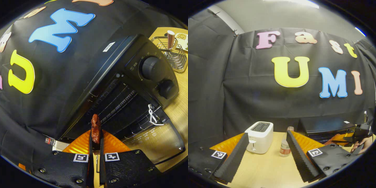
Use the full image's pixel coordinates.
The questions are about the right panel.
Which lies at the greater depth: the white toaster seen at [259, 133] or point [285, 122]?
point [285, 122]
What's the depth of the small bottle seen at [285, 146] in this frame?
36.3 centimeters
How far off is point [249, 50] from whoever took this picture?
76.8 centimeters
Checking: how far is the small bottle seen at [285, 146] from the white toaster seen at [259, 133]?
15.8 centimeters
